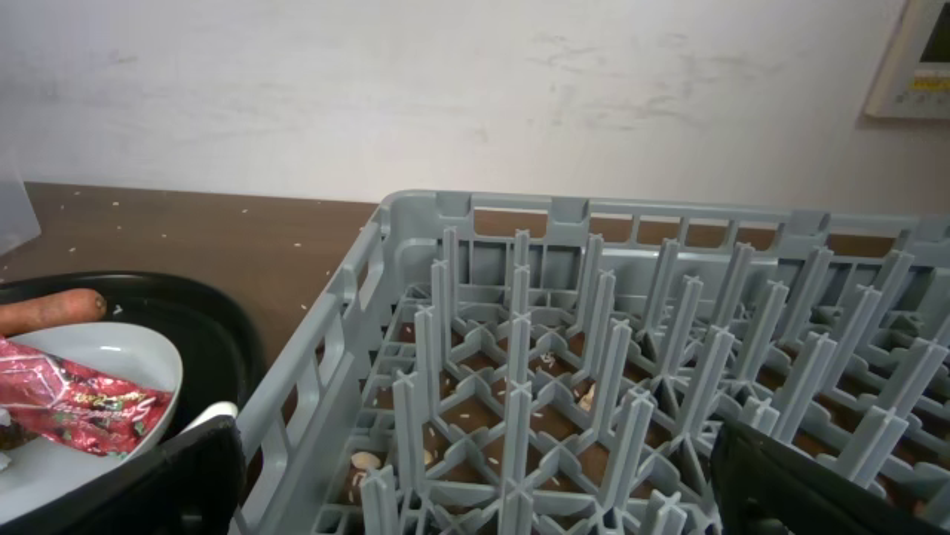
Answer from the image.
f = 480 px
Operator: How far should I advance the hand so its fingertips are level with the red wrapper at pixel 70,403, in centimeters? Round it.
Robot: 16 cm
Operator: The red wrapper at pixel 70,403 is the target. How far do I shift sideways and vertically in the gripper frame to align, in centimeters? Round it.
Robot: Left by 25 cm and down by 13 cm
